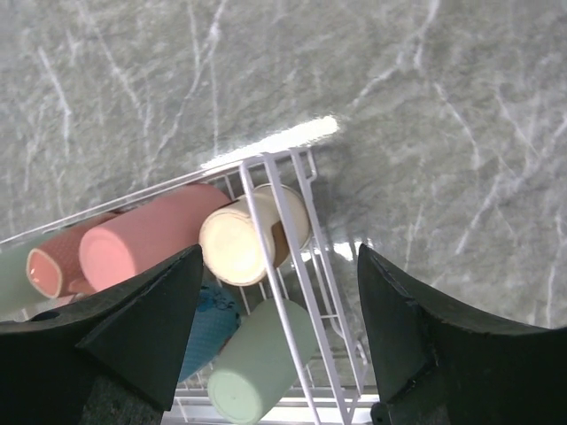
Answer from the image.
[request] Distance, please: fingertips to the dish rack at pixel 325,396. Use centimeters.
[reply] Approximately 35.2 centimeters.
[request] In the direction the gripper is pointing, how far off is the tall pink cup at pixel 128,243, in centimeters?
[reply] Approximately 6.2 centimeters.
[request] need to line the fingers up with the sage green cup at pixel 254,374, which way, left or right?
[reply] From what I can see, left.
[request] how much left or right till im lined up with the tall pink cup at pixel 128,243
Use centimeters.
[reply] Around 11.4 centimeters left.
